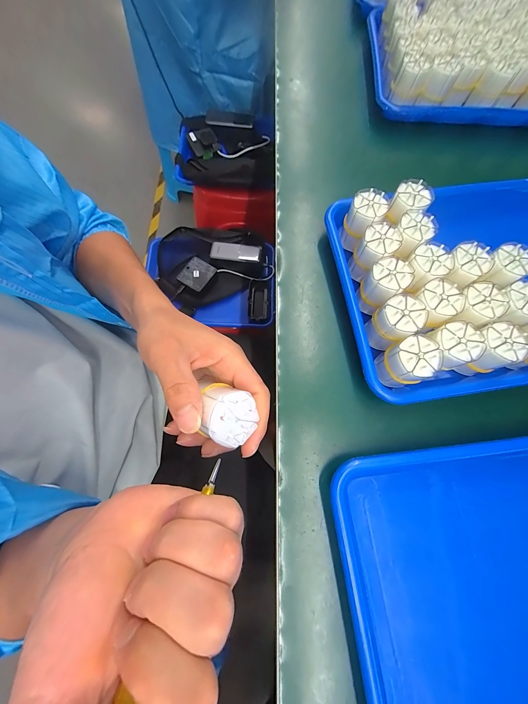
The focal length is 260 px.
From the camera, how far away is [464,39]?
0.368 meters

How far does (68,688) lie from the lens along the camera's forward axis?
0.099 meters

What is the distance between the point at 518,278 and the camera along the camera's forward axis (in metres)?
0.251

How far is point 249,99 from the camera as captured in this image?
33.23 inches

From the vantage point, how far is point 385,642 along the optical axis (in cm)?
21.1

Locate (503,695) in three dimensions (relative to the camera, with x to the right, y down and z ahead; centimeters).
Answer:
(19.1, 27.4, 20.9)

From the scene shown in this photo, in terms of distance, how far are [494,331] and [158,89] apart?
4.000 feet

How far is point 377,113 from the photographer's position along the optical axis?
1.297ft

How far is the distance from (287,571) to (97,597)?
0.171 meters

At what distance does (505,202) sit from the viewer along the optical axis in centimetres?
33.9

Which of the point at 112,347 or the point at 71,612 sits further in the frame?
the point at 112,347

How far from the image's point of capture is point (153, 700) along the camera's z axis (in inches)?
3.52

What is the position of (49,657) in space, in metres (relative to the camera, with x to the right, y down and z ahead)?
(-0.084, 0.120, 0.102)

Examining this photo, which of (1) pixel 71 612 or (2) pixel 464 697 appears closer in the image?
(1) pixel 71 612

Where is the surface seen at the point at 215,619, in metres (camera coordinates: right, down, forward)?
(-0.019, 0.104, 0.102)

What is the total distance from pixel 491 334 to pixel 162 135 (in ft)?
4.211

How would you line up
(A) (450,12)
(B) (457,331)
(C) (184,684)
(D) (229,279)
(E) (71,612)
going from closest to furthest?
(C) (184,684) < (E) (71,612) < (B) (457,331) < (A) (450,12) < (D) (229,279)

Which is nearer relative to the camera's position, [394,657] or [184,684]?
[184,684]

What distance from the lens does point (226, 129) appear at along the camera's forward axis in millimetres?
723

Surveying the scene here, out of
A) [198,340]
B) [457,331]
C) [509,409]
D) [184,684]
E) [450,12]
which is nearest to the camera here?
[184,684]

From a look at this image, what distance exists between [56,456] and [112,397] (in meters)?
0.086

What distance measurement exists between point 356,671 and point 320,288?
360mm

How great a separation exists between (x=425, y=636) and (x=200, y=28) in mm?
1201
